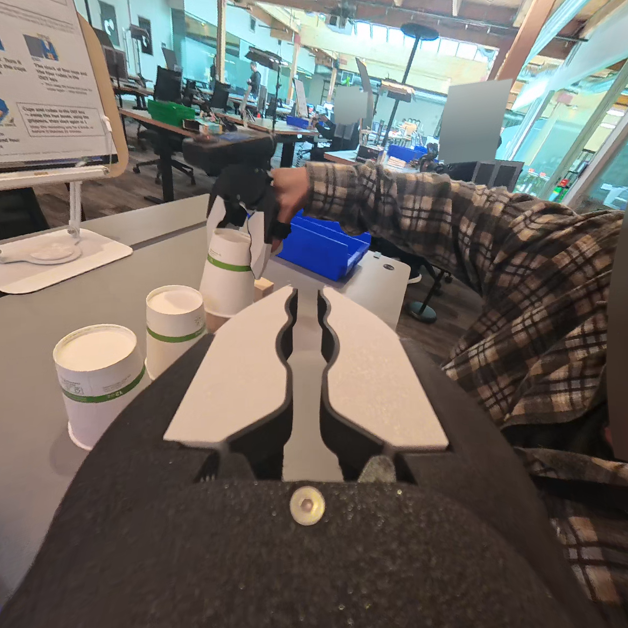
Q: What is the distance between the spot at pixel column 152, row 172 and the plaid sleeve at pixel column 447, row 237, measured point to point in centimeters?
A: 400.2
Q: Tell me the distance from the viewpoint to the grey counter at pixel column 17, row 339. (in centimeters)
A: 37.2
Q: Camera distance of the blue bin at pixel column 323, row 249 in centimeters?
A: 66.0
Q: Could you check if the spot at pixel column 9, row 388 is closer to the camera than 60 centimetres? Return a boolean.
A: true
